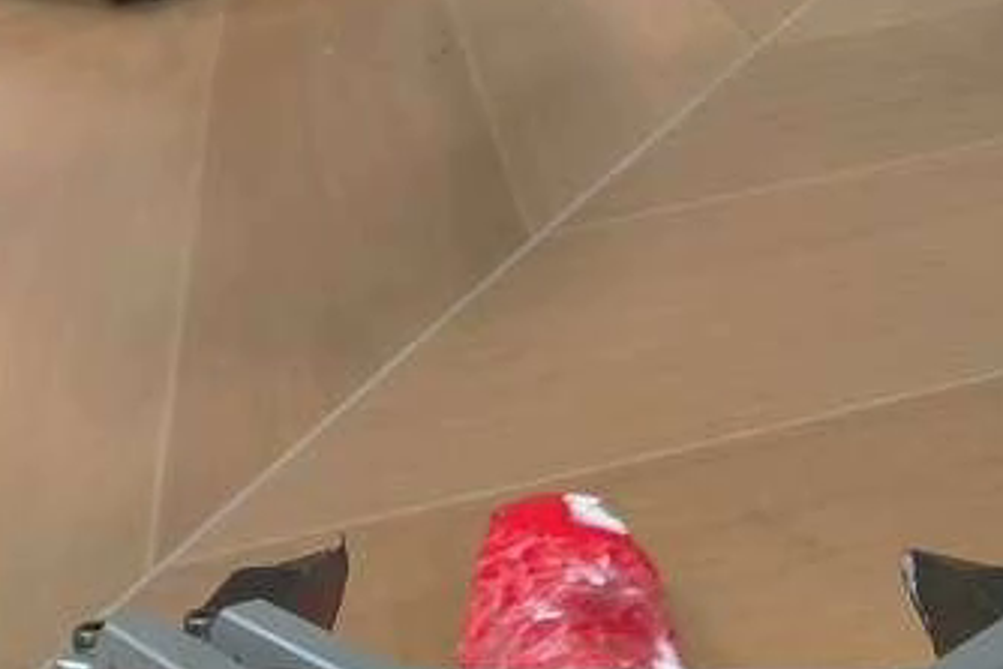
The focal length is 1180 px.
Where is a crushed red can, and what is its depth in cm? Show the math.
Pixel: (569, 595)
Endpoints: (472, 583), (662, 583)
Span in the image = 662 - 472 = 190 px
True span ~ 4.3 cm
Distance from the camera = focal length * true span / span in the image = 1180 * 4.3 / 190 = 26.7 cm
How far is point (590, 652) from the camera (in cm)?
25.0
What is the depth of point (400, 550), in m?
0.336
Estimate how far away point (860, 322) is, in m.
0.398
